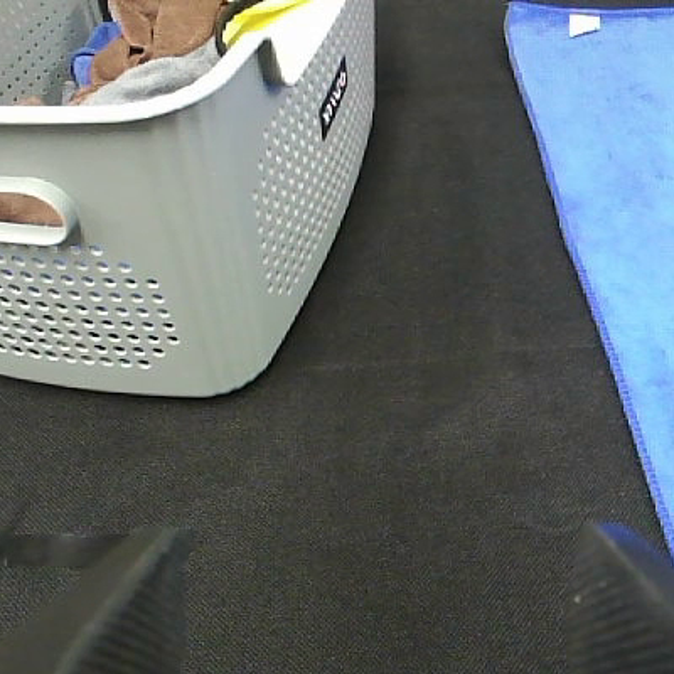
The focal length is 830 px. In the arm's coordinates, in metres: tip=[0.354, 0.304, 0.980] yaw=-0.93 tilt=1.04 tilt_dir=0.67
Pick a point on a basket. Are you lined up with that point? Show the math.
Basket: pixel (144, 219)
Spot straight below the gripper: below the picture
Offset right in the picture ≈ -0.102 m
Offset up in the picture ≈ 0.225 m
Picture right, in the arm's axes = (cos(yaw), sin(yaw)) = (cos(-0.93), sin(-0.93)) = (0.598, -0.802)
Picture up, in the arm's axes = (-sin(yaw), cos(yaw)) = (0.802, 0.598)
Move = offset right × picture right + offset up × picture up = -0.102 × (0.598, -0.802) + 0.225 × (0.802, 0.598) = (0.119, 0.216) m
Goal = tip + move = (0.354, 0.304) + (0.119, 0.216) = (0.473, 0.520) m
Distance to move = √(0.119² + 0.216²) = 0.247 m
Lined up (within 0.02 m)? 0.247 ≥ 0.02, so no
